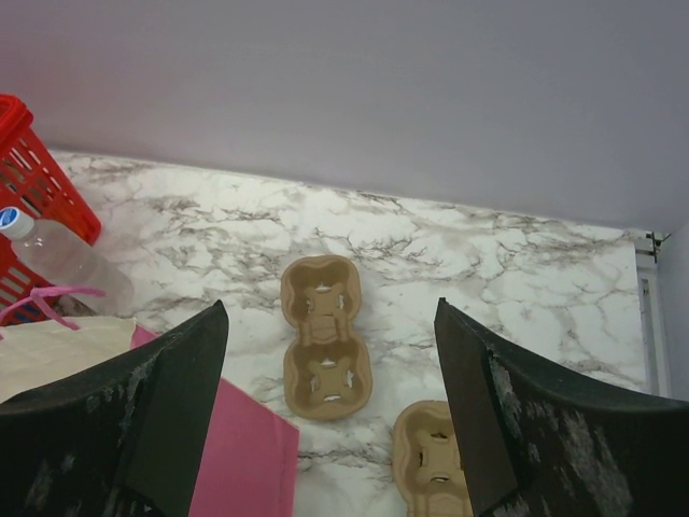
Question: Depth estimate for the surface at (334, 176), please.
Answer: 0.679 metres

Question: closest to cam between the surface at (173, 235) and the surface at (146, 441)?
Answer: The surface at (146, 441)

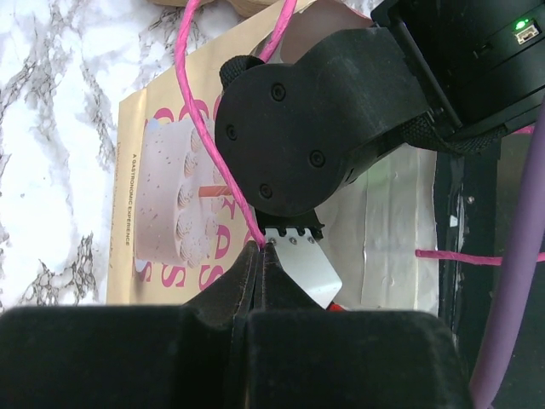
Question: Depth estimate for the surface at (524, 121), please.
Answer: 0.138 metres

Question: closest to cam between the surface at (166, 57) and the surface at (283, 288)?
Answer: The surface at (283, 288)

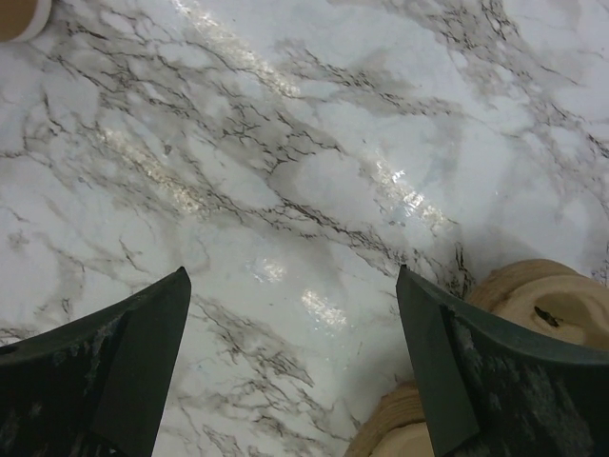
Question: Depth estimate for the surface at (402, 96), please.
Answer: 0.244 metres

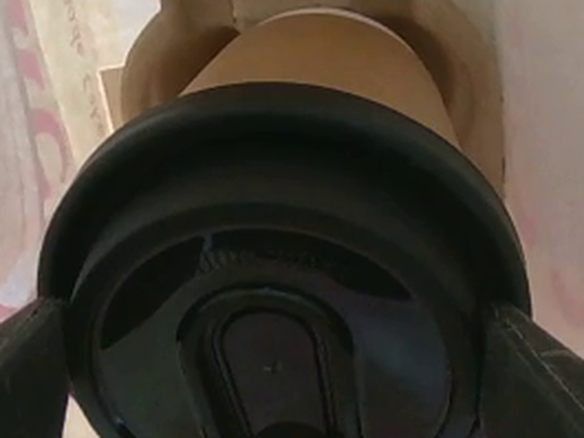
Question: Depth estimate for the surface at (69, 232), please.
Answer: 0.146 metres

